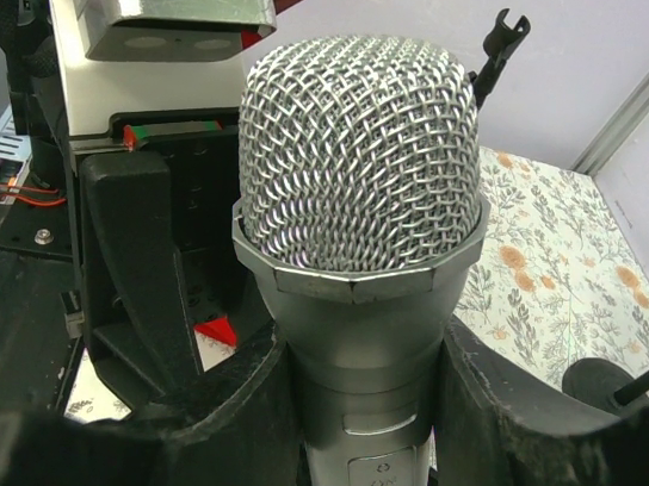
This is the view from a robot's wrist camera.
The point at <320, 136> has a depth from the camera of 8.5 centimetres.
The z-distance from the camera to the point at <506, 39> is 56.0 centimetres.
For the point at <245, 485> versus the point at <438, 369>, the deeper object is the point at <438, 369>.
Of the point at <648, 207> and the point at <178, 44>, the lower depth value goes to the point at <178, 44>.
